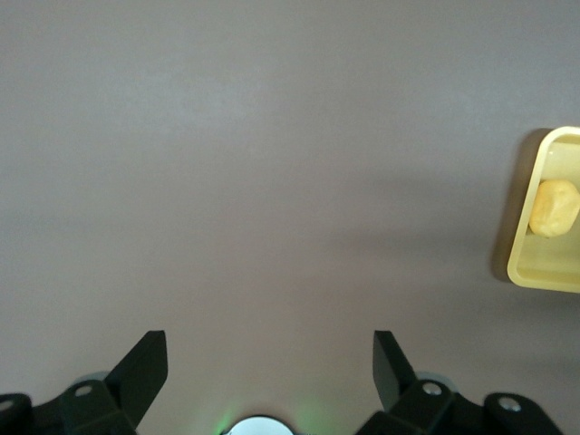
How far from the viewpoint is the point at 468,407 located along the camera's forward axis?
10.4 cm

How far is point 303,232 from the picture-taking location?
24.12 inches

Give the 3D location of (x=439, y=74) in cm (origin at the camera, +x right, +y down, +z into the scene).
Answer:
(22.7, -22.7, 53.9)

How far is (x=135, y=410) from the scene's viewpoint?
0.123 meters

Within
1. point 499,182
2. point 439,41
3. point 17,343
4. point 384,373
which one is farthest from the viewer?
point 17,343

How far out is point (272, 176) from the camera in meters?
0.594

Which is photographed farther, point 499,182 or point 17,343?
point 17,343

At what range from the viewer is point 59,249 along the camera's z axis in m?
0.655

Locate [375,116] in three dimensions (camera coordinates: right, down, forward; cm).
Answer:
(13.2, -16.8, 56.0)

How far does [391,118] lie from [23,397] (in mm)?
557

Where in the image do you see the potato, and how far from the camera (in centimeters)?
(555, 207), 54.5 centimeters

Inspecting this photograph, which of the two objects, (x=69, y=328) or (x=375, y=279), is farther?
(x=69, y=328)

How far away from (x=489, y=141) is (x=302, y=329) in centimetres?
45.4

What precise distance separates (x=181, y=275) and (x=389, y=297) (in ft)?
1.249

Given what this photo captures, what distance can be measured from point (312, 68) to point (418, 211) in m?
0.290

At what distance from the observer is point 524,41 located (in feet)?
1.707

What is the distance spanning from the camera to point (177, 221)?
62.5 centimetres

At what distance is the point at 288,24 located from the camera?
0.538 metres
